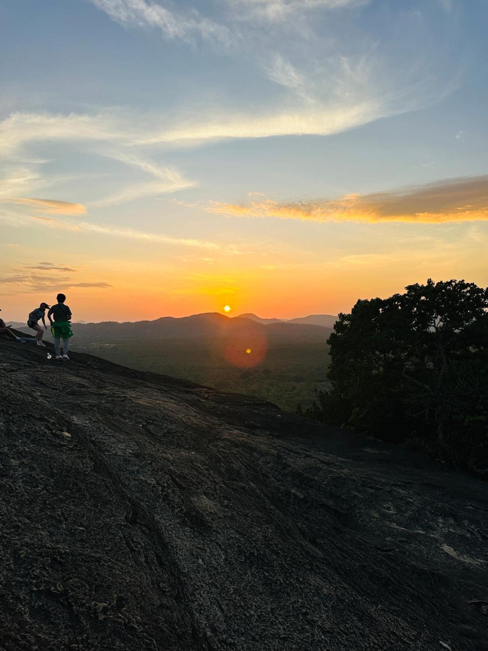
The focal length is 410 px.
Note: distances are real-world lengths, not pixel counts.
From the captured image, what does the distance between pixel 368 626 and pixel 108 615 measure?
4.68m

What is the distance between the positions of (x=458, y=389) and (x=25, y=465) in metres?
22.0

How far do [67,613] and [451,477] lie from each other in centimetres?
1685

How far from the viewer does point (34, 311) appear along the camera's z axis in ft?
74.5

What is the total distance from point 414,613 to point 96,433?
27.1 ft

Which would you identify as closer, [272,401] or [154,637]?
[154,637]

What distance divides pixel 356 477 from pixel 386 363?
564 inches

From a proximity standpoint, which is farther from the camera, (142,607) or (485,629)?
(485,629)

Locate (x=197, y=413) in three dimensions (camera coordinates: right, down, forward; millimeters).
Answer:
(-1858, 3549, 16280)

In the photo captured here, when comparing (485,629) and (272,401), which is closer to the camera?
(485,629)

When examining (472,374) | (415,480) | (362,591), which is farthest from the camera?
(472,374)

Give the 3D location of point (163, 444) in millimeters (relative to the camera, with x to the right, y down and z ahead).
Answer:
(-2266, 3379, 11462)

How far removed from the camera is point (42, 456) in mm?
7930

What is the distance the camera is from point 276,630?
6415 millimetres

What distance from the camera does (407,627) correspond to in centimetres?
751

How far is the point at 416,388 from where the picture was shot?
24657 millimetres

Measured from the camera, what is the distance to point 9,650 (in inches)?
169

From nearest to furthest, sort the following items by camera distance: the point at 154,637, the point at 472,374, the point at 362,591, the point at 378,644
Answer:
the point at 154,637 < the point at 378,644 < the point at 362,591 < the point at 472,374

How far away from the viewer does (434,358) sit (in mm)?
26552

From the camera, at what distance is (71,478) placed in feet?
25.1

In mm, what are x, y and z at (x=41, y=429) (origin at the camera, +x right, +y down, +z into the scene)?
(-4424, 2286, 8883)

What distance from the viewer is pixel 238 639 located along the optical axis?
20.0ft

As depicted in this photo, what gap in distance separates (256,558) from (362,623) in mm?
2129
